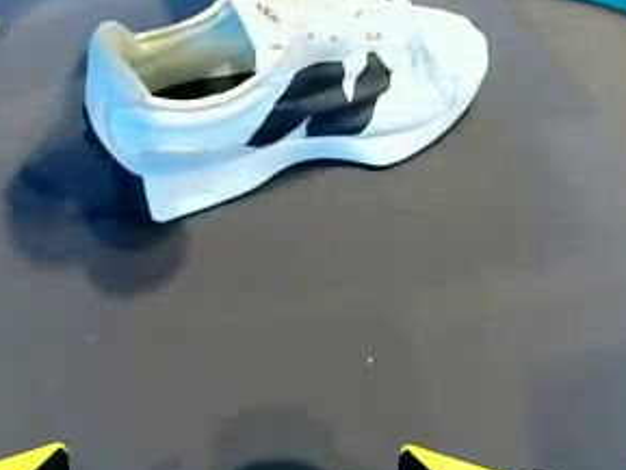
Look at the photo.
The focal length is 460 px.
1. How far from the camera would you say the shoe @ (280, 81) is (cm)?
22.8 centimeters
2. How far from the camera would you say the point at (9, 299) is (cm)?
25.2 centimeters
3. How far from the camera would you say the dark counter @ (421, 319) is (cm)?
26.8 centimeters
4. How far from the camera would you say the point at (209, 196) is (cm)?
28.2 centimeters
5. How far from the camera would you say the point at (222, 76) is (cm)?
28.7 centimeters
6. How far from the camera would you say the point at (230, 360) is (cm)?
24.9 centimeters
